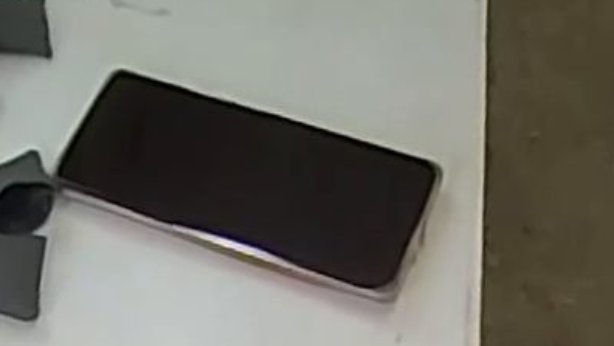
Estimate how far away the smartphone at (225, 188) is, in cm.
50.4
